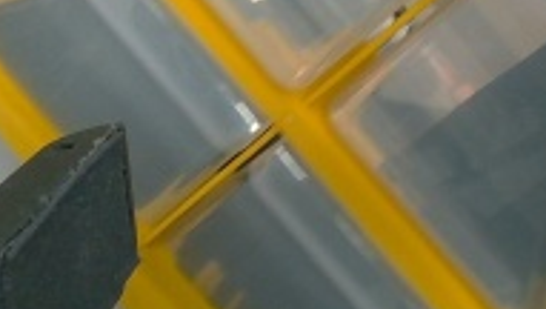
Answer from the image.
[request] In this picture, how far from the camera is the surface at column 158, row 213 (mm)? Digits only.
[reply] 233
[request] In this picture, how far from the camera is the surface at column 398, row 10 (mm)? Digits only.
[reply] 159
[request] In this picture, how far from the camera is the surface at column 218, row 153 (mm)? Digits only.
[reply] 208
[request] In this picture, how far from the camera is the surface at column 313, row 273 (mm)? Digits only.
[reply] 218
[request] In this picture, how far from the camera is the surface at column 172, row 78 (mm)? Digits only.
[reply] 189
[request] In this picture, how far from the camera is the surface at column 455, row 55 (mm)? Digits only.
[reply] 158
